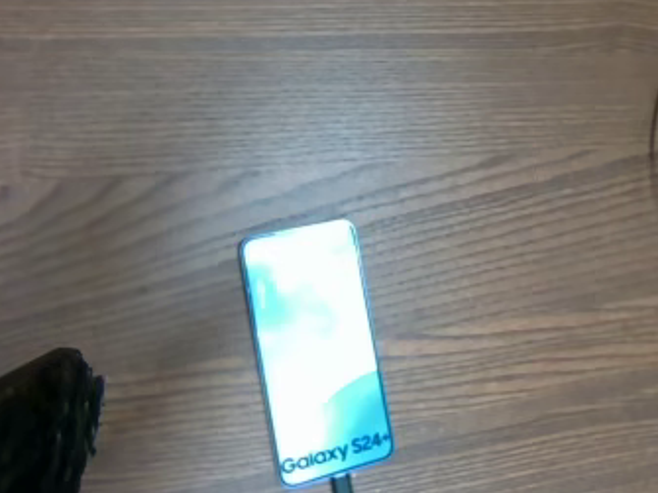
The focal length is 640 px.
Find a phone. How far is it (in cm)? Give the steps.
Pixel: (299, 264)
Edges: (295, 228), (338, 473)
Apparent size = √((338 − 295)² + (473 − 228)²) = 249 px
Actual size ≈ 15.8 cm
Distance = focal length × actual size / apparent size = 640 × 15.8 / 249 = 40.6 cm
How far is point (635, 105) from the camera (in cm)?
52.2
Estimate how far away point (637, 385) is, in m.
0.49
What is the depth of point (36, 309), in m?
0.38
